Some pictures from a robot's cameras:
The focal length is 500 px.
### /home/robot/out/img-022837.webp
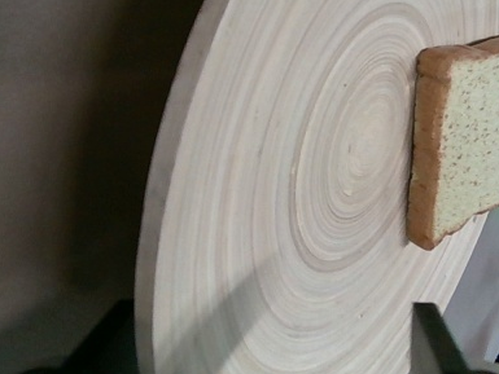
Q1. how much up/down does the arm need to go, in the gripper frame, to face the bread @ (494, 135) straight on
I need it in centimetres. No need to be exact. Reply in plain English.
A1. Measured in the wrist cam image, the bread @ (494, 135)'s vertical distance from the end effector's aim line is 5 cm up.

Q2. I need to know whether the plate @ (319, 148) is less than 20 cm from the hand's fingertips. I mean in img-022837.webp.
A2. Yes.

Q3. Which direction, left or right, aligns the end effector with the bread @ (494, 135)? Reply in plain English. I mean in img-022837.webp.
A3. In the photo, the bread @ (494, 135) is found to the right of the gripper.

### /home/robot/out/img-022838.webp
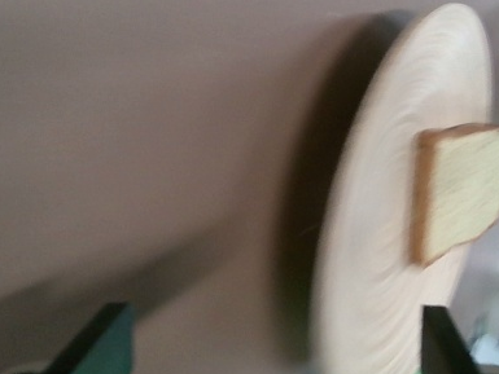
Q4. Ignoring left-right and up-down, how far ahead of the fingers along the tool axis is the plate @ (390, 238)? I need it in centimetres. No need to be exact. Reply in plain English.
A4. The along-axis distance from the fingertips to the plate @ (390, 238) works out to 20 cm.

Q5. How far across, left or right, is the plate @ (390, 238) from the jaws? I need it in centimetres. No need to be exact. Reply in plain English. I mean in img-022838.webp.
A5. The lateral shift required before the jaws line up with the plate @ (390, 238) is 7 cm right.

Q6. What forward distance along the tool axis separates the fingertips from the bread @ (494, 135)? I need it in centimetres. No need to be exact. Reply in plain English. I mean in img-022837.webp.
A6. The remaining forward travel before the fingers are even with the bread @ (494, 135) is 13 cm.

